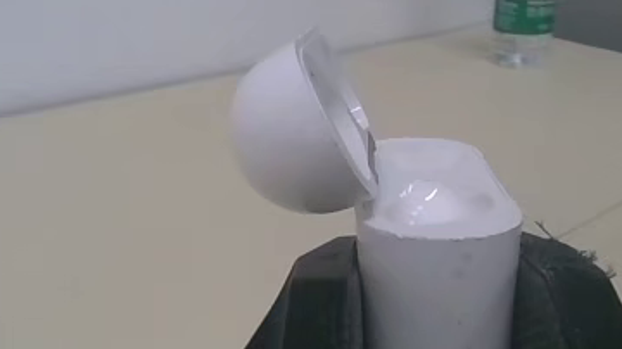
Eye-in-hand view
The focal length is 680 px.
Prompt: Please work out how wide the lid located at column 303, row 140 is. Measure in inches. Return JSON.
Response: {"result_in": 0.7}

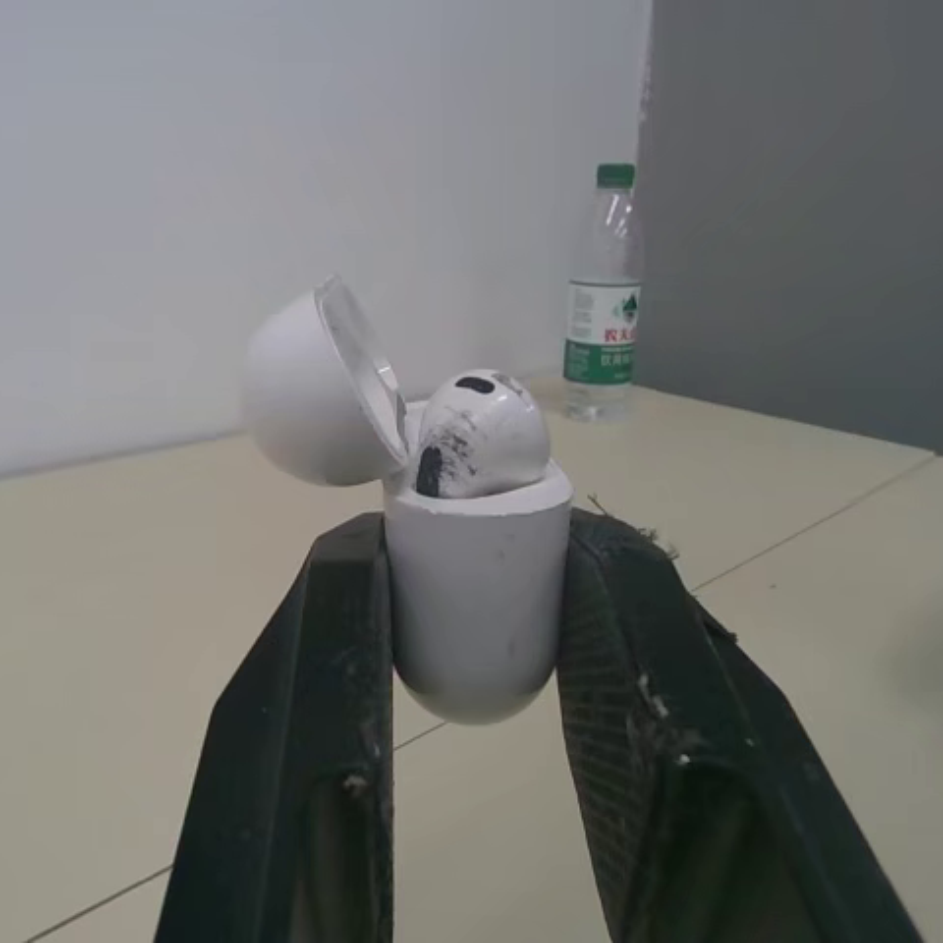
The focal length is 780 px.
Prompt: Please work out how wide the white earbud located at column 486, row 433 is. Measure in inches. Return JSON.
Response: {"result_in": 0.5}

